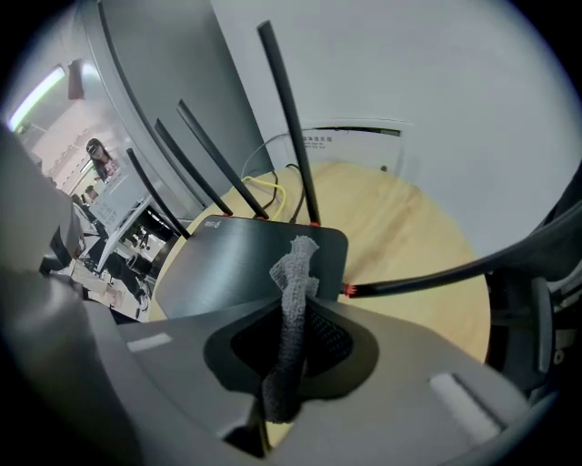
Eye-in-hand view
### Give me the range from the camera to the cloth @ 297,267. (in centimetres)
10.2

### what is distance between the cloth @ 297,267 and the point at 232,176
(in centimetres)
14.1

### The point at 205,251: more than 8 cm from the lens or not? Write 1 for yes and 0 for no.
1

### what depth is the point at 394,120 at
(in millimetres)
194

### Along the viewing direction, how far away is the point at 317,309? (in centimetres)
8.1

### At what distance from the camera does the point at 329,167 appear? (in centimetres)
31.7

